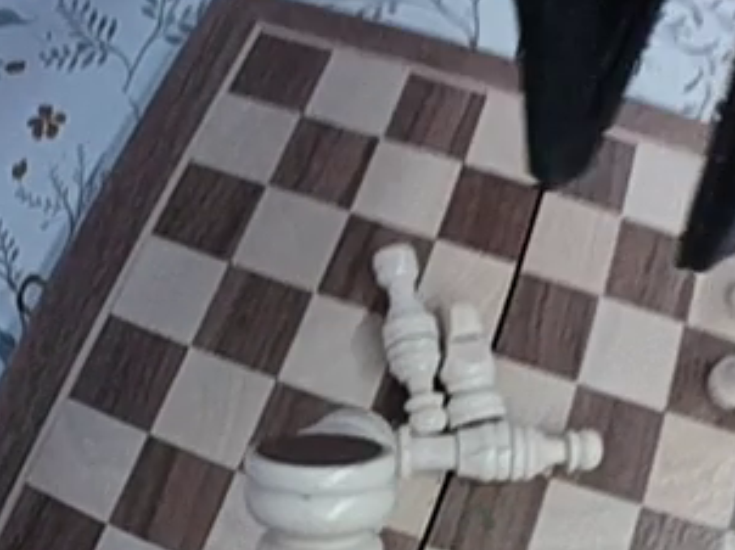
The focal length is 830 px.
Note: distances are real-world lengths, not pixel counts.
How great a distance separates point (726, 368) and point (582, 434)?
53 mm

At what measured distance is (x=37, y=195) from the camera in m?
0.303

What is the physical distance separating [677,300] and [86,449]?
193 millimetres

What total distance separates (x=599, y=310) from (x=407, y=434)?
0.076 metres

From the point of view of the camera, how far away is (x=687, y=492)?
23.6 cm

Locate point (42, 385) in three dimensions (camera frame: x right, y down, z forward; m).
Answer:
(-0.103, 0.036, 0.249)

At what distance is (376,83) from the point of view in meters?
0.292

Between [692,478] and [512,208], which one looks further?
[512,208]

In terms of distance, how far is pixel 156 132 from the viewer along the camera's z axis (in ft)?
0.937

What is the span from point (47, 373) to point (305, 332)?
84mm

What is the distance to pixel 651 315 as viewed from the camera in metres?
0.258

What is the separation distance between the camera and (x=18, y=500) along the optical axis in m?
0.234

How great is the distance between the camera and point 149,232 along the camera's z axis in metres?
0.270

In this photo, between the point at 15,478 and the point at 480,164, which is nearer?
the point at 15,478

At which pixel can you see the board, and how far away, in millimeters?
[130, 368], 252 millimeters

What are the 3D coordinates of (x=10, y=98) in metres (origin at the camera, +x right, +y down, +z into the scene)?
(-0.150, -0.073, 0.322)

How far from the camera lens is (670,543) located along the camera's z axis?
0.229m
